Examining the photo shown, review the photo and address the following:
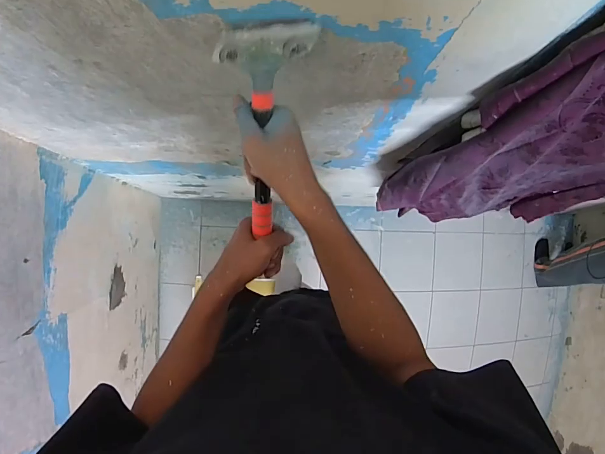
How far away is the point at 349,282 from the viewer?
15.89 inches

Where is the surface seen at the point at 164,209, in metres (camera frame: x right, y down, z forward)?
(-0.653, -0.080, 1.783)

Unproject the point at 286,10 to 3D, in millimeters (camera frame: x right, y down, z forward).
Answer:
(-6, -192, 313)

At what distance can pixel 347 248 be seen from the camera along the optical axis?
0.399 metres

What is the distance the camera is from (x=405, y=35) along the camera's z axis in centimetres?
34.9

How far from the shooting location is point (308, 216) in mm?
383

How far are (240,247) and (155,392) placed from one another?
208 millimetres

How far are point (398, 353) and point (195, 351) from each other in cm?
23.8

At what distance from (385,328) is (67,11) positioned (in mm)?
459

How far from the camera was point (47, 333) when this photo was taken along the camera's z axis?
0.837 m

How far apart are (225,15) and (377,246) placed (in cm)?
174.8

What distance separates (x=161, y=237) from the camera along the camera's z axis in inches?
72.05

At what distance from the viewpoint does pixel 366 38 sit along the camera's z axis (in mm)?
361

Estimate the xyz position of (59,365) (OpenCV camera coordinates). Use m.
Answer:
(-0.650, 0.403, 0.885)

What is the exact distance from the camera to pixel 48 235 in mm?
851

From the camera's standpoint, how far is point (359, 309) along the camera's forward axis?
0.408 m
